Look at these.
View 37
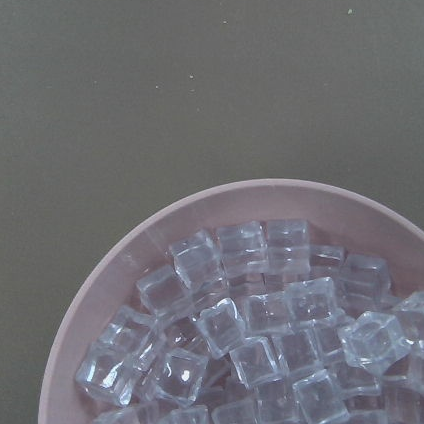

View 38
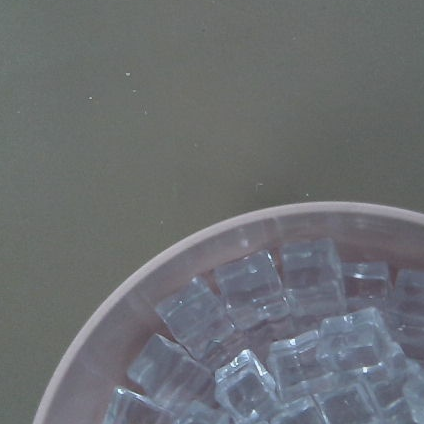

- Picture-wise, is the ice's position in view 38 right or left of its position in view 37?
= left
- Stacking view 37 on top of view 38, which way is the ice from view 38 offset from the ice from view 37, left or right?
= left
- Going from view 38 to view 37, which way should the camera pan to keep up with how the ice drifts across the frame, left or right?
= right
